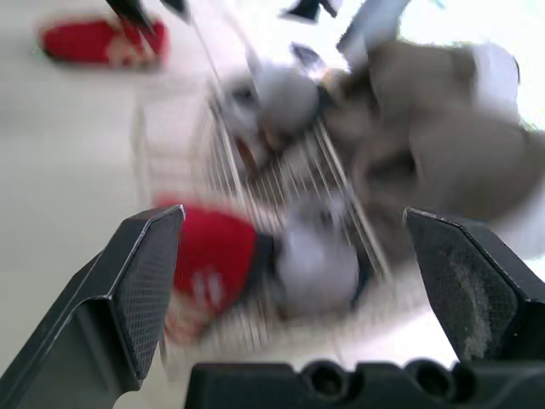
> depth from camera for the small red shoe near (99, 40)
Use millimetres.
425 millimetres
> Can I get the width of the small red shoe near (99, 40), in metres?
0.062 metres
